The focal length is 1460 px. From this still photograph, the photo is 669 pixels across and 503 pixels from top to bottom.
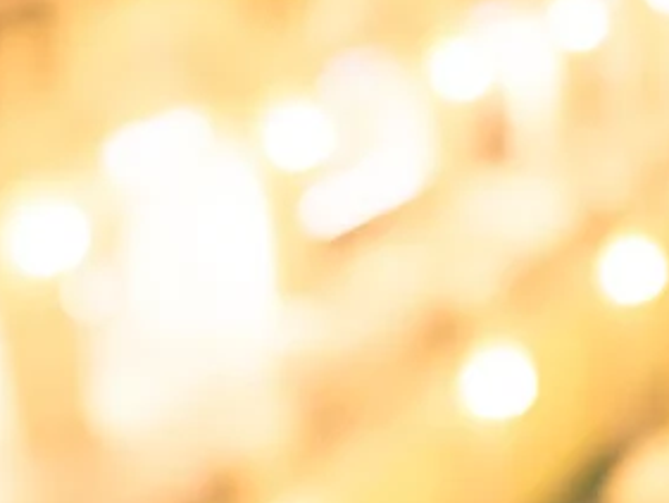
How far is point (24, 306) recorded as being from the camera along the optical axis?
324 inches

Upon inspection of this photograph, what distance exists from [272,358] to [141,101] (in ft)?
6.06

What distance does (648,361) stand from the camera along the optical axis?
43.2 ft

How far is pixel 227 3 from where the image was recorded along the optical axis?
9523mm

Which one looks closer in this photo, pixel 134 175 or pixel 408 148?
pixel 134 175

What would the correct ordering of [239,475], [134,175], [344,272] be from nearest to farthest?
[239,475] < [134,175] < [344,272]

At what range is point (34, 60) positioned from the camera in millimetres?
7888

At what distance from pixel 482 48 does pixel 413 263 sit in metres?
2.93

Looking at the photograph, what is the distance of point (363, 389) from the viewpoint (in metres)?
8.76

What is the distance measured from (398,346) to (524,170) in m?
4.46

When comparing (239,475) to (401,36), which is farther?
(401,36)

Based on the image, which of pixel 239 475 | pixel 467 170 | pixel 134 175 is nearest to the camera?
pixel 239 475

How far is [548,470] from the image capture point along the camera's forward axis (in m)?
11.7

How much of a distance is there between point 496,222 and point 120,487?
4.85 metres

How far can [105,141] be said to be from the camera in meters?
8.82

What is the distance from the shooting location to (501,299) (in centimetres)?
1008

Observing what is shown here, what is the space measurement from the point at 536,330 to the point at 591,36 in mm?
5116

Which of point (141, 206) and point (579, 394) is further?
point (579, 394)

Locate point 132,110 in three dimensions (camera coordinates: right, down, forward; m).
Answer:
(-1.24, -0.86, 8.96)

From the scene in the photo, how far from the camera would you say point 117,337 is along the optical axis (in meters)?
9.58

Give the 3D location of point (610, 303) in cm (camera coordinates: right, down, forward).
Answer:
(230, 44, 1210)

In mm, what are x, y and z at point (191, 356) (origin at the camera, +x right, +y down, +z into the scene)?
(-935, 686, 9567)

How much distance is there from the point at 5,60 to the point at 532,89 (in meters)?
7.55
